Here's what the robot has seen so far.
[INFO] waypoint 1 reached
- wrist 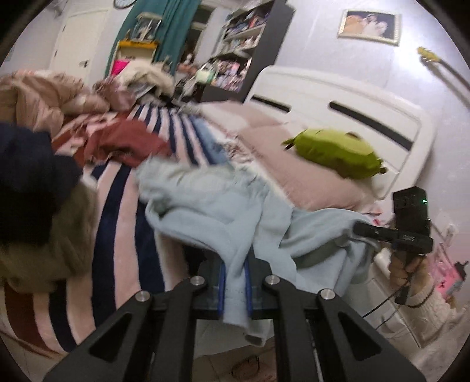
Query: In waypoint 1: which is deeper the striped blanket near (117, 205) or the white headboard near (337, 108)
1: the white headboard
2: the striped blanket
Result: 1
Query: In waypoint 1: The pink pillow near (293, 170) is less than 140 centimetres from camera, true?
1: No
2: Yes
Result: 2
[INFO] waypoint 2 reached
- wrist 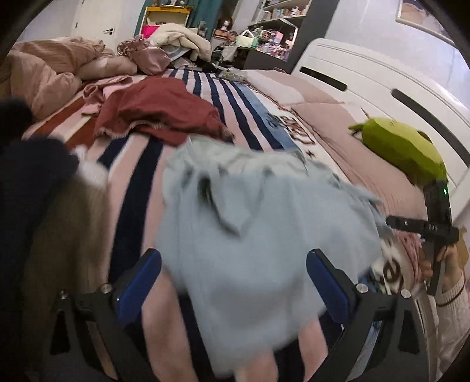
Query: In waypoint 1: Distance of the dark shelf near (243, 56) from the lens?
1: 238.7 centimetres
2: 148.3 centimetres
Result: 2
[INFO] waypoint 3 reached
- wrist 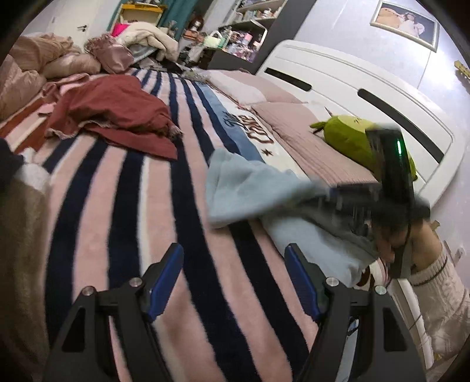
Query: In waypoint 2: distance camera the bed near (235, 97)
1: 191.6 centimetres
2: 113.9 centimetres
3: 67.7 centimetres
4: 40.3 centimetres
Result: 3
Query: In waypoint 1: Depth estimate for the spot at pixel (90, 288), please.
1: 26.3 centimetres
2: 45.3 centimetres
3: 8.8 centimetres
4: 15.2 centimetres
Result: 4
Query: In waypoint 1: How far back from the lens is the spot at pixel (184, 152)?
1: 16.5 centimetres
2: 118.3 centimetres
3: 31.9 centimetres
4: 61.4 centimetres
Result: 4
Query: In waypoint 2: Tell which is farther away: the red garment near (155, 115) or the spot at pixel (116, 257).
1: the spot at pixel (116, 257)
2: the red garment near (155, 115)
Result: 2
